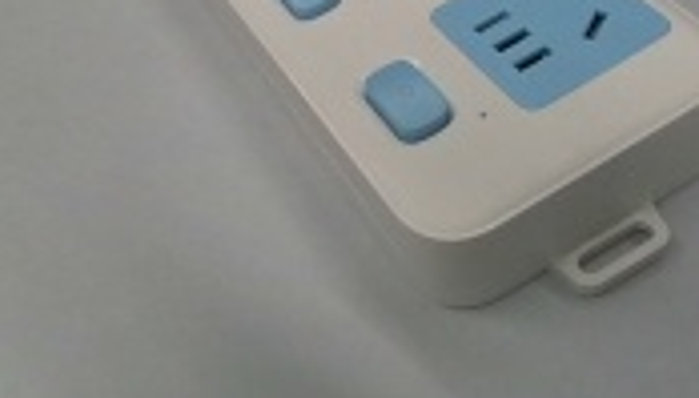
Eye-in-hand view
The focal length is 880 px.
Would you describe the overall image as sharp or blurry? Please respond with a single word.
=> Blurry
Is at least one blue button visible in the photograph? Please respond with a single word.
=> Yes
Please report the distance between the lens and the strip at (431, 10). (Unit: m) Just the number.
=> 0.189
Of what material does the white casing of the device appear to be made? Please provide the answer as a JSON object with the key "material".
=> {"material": "plastic"}
